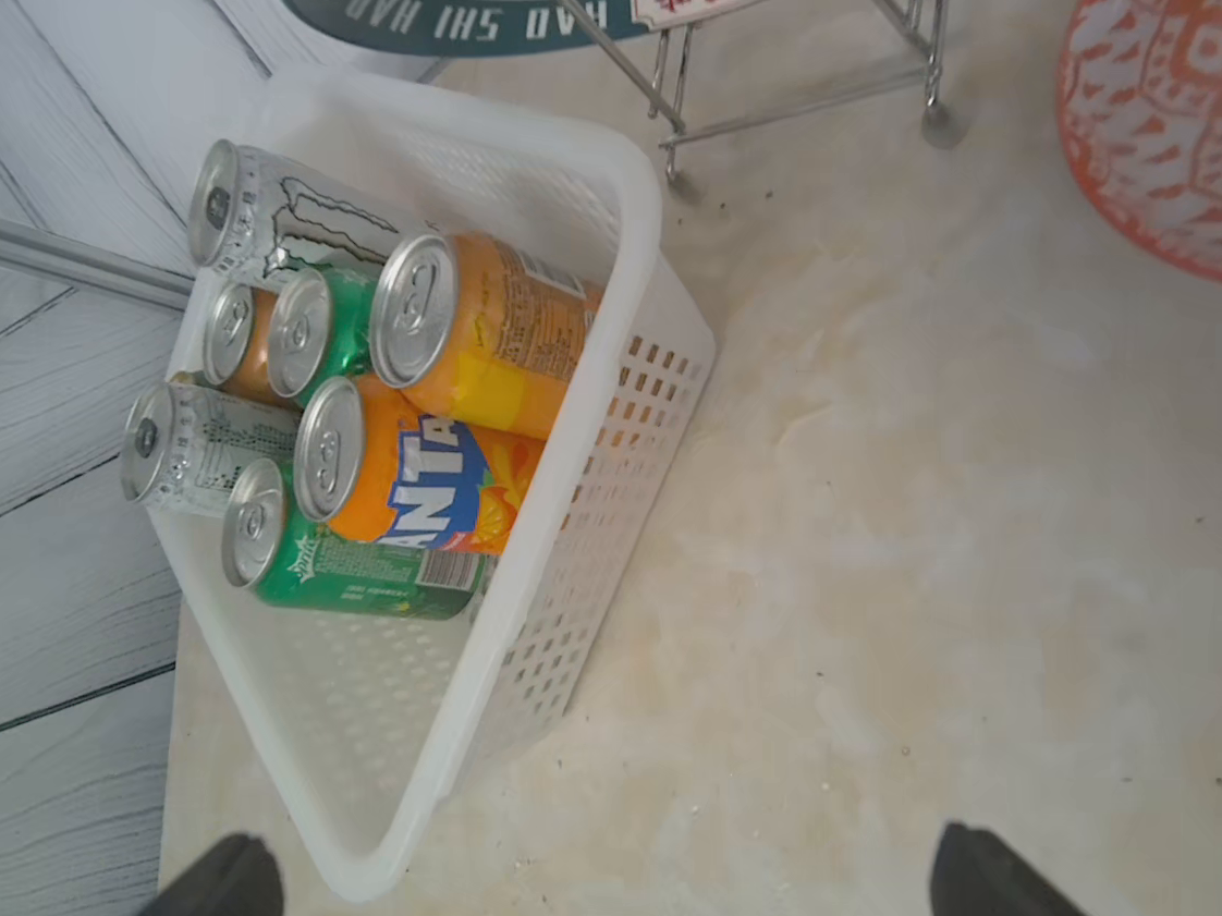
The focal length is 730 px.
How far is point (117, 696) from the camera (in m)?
0.67
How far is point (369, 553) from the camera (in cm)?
32.4
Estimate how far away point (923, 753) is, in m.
0.23
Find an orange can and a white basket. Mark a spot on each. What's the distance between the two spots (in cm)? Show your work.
Orange can: pixel (481, 319), depth ≈ 26.9 cm
White basket: pixel (379, 705), depth ≈ 35.1 cm
Offset in the image plane ≈ 17.4 cm
Depth offset = 35.1 - 26.9 = 8.2 cm
Total distance = √(offset in the image plane² + depth offset²) = √(17.4² + 8.2²) = 19.2 cm
